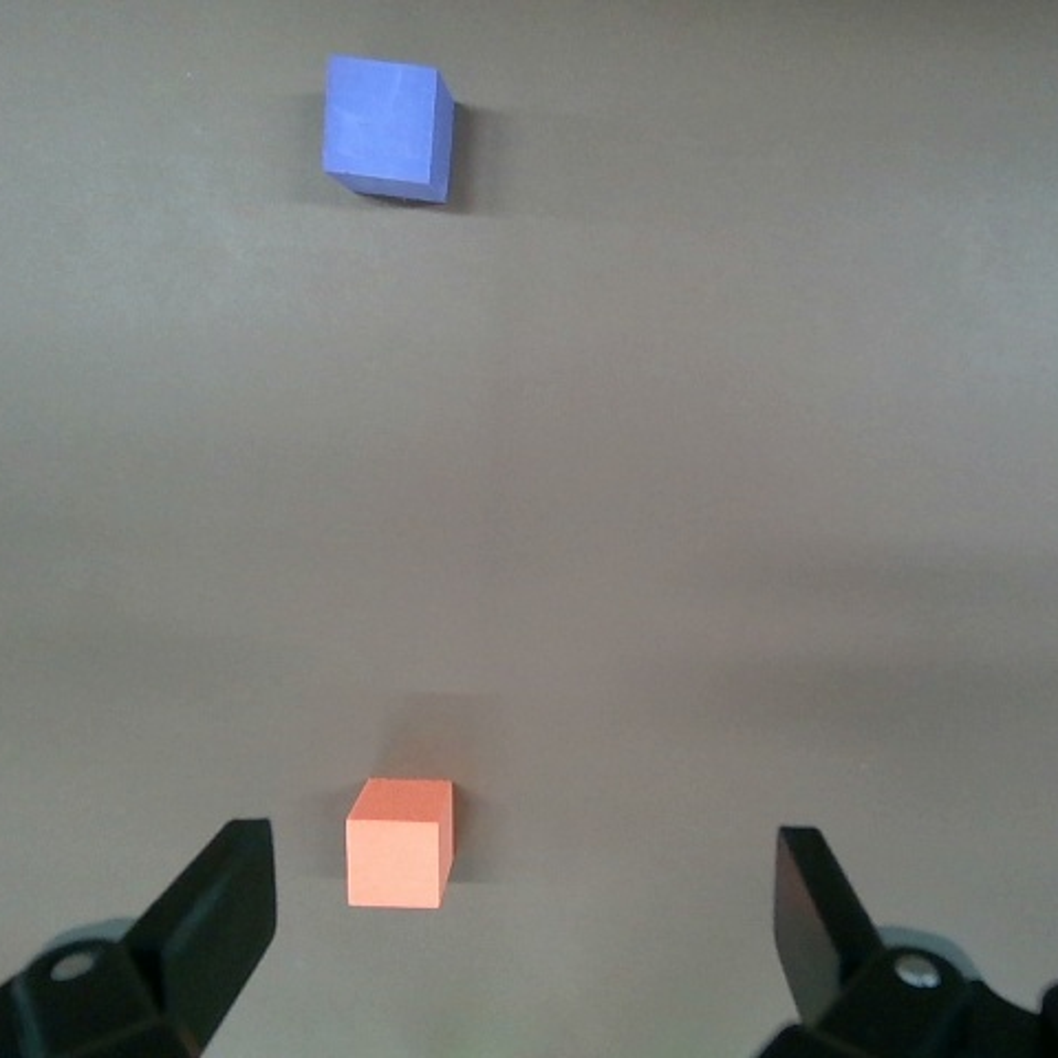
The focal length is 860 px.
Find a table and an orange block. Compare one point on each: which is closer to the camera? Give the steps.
Table: pixel (519, 924), depth ~ 63.5 cm
Orange block: pixel (402, 845), depth ~ 55.6 cm
Depths: 55.6 < 63.5
Closer to the camera: orange block
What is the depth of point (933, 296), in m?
0.546
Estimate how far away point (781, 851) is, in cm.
14.1
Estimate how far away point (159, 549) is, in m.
0.573
